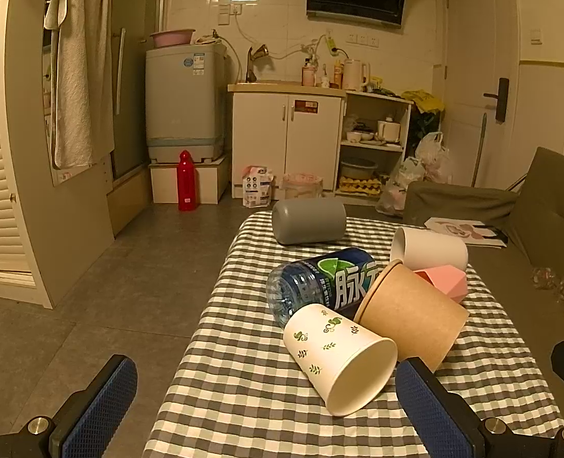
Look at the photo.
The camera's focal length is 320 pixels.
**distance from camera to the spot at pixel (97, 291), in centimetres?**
The spot at pixel (97, 291) sits about 112.4 centimetres away.

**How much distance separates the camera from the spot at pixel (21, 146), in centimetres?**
Looks like 78.2 centimetres.

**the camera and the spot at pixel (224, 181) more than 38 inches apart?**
yes

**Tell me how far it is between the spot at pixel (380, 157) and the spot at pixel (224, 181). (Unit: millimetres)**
Close to 1147 millimetres.

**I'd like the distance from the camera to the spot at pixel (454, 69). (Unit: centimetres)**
About 181.6 centimetres.

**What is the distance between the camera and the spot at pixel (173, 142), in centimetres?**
Roughly 190.2 centimetres from the viewpoint.

